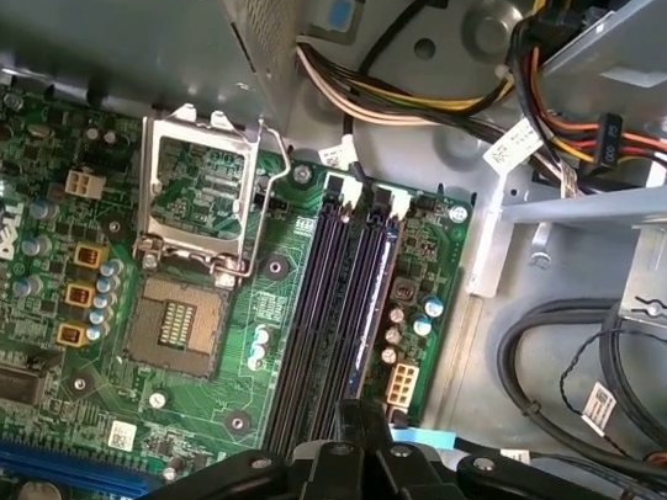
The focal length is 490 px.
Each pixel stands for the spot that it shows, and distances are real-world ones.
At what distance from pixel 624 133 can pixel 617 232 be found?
0.041 meters

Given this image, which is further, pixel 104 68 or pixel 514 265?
pixel 514 265

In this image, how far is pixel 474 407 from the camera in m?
0.242

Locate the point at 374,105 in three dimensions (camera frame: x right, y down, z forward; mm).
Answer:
(18, -63, 216)

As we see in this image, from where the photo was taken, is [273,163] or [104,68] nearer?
[104,68]

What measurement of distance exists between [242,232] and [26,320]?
0.369 feet

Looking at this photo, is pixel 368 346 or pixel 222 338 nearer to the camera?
pixel 368 346

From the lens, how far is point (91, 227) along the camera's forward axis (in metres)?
0.219

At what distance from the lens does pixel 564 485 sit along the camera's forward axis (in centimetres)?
9.6

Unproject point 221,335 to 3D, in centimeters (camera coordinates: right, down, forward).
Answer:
(-5.1, 3.9, 22.1)

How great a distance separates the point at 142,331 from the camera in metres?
0.219

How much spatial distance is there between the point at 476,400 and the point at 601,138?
13.3 centimetres

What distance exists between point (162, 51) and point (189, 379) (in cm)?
14.6

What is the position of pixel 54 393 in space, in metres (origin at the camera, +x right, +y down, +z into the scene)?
(-0.130, 0.067, 0.222)

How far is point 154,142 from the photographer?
0.648 feet

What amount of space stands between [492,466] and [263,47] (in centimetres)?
12.3

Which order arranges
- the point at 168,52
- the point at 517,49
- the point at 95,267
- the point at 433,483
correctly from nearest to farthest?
the point at 433,483 < the point at 168,52 < the point at 517,49 < the point at 95,267

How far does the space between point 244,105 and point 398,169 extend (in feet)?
0.279

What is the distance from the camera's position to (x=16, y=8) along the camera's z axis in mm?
129

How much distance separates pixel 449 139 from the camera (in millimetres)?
232

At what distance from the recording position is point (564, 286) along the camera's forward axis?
0.239 meters

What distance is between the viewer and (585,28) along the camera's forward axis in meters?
0.155

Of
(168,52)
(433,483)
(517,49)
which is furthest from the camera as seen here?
(517,49)
